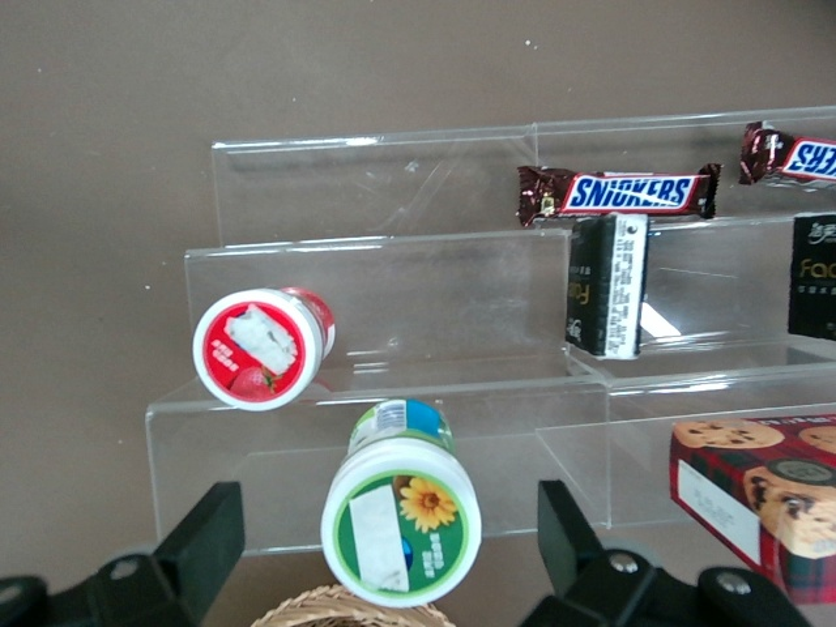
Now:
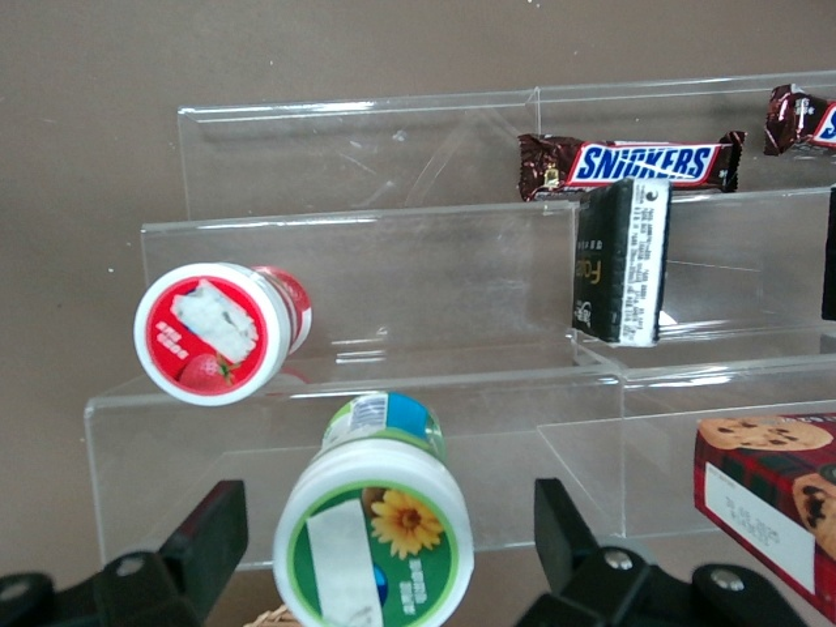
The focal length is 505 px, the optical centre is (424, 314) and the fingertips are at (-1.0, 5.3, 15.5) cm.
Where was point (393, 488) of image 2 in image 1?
[418, 476]
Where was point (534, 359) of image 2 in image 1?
[532, 370]
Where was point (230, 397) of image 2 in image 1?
[273, 404]
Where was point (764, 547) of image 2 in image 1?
[723, 529]
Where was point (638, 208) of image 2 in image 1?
[620, 240]
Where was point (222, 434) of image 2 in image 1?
[261, 435]
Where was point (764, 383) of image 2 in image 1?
[734, 391]
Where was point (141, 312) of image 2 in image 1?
[199, 332]
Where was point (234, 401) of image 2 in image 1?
[276, 407]
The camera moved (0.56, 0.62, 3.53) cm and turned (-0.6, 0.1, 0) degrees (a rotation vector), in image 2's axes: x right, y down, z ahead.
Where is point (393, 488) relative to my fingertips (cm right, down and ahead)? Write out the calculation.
Match in image 1: (418, 476)
Lens distortion: small
Corrected for the turn = (418, 476) rotated by (0.6, -0.1, 0) degrees = (417, 470)
Parallax in x = 417 - 393 = 24 px
Pixels from centre = 417 - 424 = -7 px
Depth = (focal length × move right - pixels from centre × move ahead) / parallax = (505 × 0.56 - (-7) × 3.53) / 24 = (282.8 - (-24.71)) / 24 = 307.51 / 24 = 12.8 cm
Right of the camera = (x - centre x) × depth / focal length = (393 - 424) × 12.8 / 505 = -0.8 cm
Down from the camera = (y - centre y) × depth / focal length = (488 - 314) × 12.8 / 505 = 4.4 cm
Offset = (right, down, depth) - fingertips = (-0.8, 4.4, 12.8) - (-1.0, 5.3, 15.5) = (0.2, -0.9, -2.7) cm
Between the fingers? maybe
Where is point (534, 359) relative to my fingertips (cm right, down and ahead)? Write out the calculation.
Match in image 1: (532, 370)
Lens distortion: small
Corrected for the turn = (532, 370) rotated by (0.6, -0.1, 0) degrees = (531, 365)
Parallax in y = 365 - 359 = 6 px, too small to triangulate
Depth ≈ 28.6 cm
Right of the camera = (x - centre x) × depth / focal length = (534 - 424) × 28.6 / 505 = 6.2 cm
Down from the camera = (y - centre y) × depth / focal length = (359 - 314) × 28.6 / 505 = 2.5 cm
Offset = (right, down, depth) - fingertips = (6.2, 2.5, 28.6) - (-1.0, 5.3, 15.5) = (7.2, -2.8, 13.1) cm
Between the fingers? no
